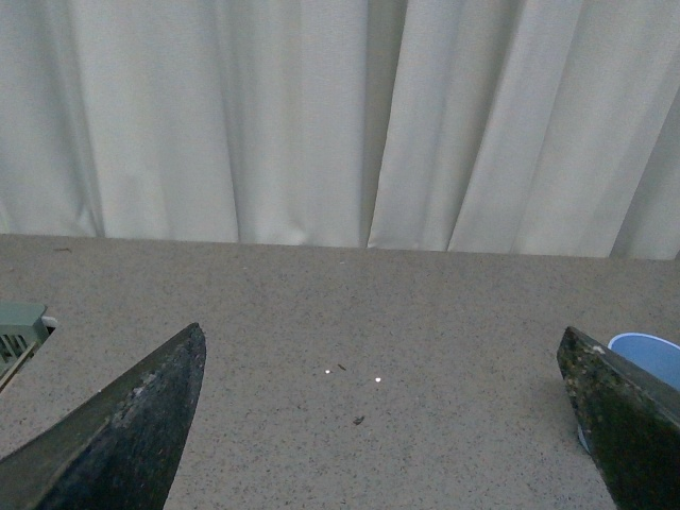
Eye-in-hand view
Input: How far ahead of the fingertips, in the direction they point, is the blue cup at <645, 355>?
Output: ~20.2 cm.
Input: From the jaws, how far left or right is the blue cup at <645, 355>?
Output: Right by 26.1 cm.
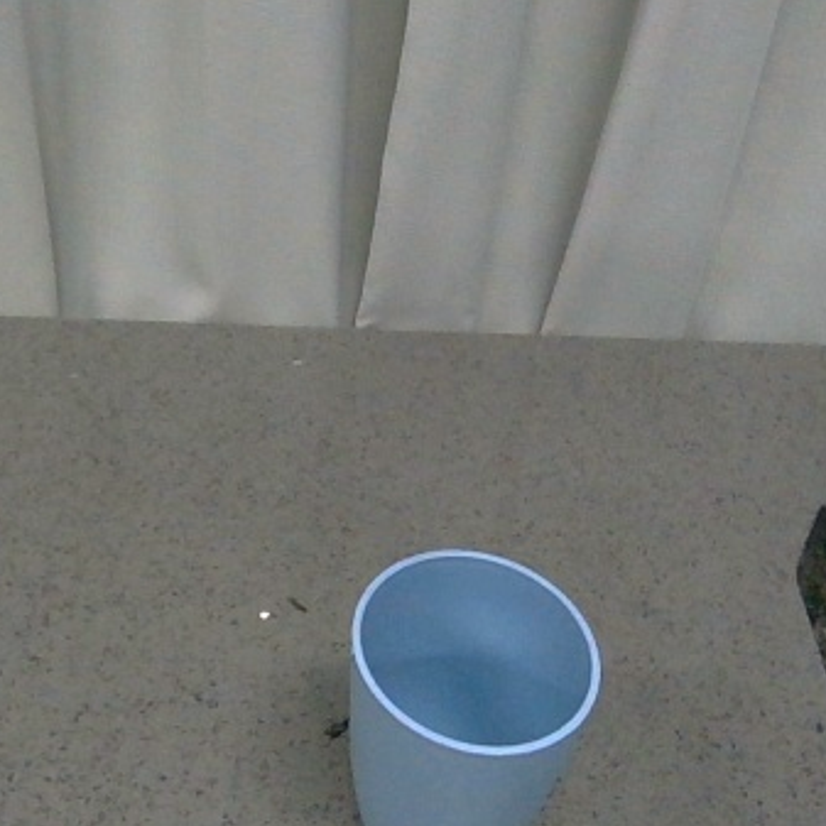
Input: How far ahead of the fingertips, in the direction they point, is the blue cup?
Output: ~17.6 cm.
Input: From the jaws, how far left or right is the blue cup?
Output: Right by 5.7 cm.
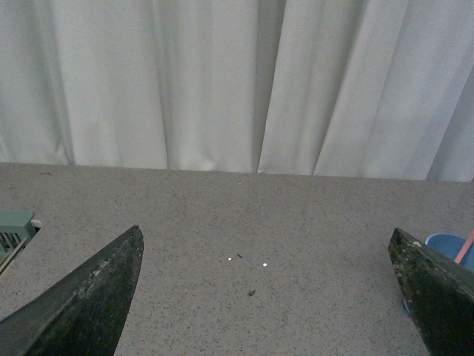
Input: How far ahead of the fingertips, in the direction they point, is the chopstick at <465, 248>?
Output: ~19.0 cm.
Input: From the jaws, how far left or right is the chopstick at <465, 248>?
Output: Right by 26.9 cm.
